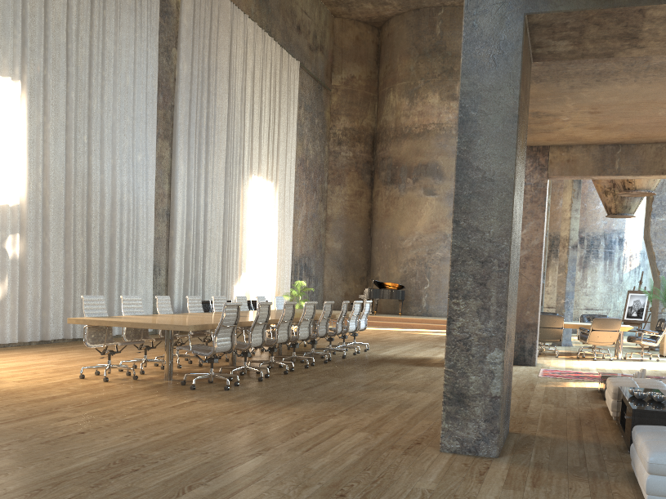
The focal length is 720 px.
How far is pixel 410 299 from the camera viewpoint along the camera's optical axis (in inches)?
1062

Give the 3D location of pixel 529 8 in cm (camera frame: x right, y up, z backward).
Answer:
(141, 172, -546)

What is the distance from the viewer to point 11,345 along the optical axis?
481 inches

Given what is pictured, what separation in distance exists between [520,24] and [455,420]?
295 centimetres

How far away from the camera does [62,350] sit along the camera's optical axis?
39.2 feet

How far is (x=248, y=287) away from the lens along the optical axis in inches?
829

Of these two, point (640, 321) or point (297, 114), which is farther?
point (297, 114)

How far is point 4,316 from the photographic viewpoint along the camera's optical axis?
11.9 meters

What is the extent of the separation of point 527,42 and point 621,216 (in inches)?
666

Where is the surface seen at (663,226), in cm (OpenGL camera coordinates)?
(819, 54, -1810)

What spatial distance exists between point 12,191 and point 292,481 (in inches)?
377

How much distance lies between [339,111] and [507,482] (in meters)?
25.1

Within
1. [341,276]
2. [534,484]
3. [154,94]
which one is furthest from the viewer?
[341,276]

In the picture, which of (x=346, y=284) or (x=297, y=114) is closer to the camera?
(x=297, y=114)

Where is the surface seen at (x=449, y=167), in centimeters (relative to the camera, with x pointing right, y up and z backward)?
(428, 294, -2697)

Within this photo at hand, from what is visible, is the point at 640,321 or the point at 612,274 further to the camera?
the point at 612,274

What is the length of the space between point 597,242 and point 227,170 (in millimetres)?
13269

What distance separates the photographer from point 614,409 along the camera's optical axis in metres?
7.21

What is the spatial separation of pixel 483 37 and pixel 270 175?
1734cm

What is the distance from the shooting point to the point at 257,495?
160 inches

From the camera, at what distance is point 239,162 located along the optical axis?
2051 centimetres

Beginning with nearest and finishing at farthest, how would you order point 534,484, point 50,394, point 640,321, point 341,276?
1. point 534,484
2. point 50,394
3. point 640,321
4. point 341,276

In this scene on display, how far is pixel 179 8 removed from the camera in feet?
58.1
